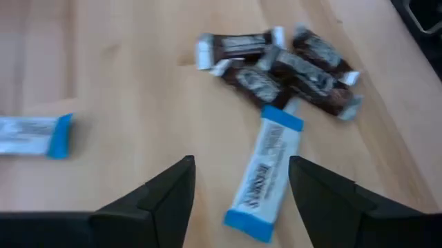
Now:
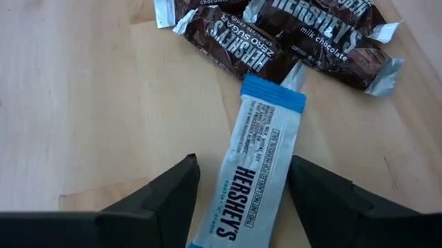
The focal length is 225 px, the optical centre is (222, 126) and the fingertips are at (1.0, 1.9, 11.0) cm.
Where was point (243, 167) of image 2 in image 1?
[263, 164]
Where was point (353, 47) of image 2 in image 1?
[331, 88]
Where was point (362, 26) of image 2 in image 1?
[336, 73]
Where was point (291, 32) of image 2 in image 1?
[290, 76]
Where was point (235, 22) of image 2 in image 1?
[255, 70]
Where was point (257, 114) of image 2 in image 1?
[273, 131]
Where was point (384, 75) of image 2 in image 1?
[349, 106]
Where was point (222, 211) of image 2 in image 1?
[248, 190]
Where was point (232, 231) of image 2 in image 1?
[255, 202]
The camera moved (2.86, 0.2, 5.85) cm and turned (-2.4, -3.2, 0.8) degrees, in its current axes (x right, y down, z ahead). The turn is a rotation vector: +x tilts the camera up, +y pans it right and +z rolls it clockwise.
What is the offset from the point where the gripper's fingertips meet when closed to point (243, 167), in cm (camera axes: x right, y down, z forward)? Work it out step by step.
In image 1: (263, 164)
Lens distortion: small
With the camera's turn undone = (263, 164) rotated by (2.4, 3.2, -0.8) degrees = (276, 154)
Shift in x = 276 - 243 = 33 px
Pixels from centre = 276 - 222 = 54 px
Depth = (focal length * move right - pixels from centre * move ahead) / shift = (225 * 2.86 - 54 * 5.85) / 33 = (643.5 - 315.9) / 33 = 327.6 / 33 = 9.9 cm
Right of the camera = (x - centre x) * depth / focal length = (243 - 222) * 9.9 / 225 = 0.9 cm
Down from the camera = (y - centre y) * depth / focal length = (167 - 126) * 9.9 / 225 = 1.8 cm
From the fingertips = (right, down, depth) - fingertips = (0.9, 1.8, 9.9) - (1.0, 1.9, 11.0) = (-0.1, -0.1, -1.1) cm
Would the fingertips close on that exact spot? yes
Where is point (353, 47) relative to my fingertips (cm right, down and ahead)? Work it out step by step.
In image 1: (331, 88)
Lens distortion: small
With the camera's turn undone = (331, 88) rotated by (2.4, 3.2, -0.8) degrees = (347, 75)
Shift in y = 75 - 47 = 28 px
Pixels from centre = 75 - 126 = -51 px
Depth = (focal length * move down - pixels from centre * move ahead) / shift = (225 * 0.2 - (-51) * 5.85) / 28 = (45 - (-298.35)) / 28 = 343.35 / 28 = 12.3 cm
Right of the camera = (x - centre x) * depth / focal length = (353 - 222) * 12.3 / 225 = 7.2 cm
Down from the camera = (y - centre y) * depth / focal length = (47 - 126) * 12.3 / 225 = -4.3 cm
From the fingertips = (right, down, depth) - fingertips = (7.2, -4.3, 12.3) - (1.0, 1.9, 11.0) = (6.2, -6.2, 1.3) cm
Would the fingertips close on that exact spot? no
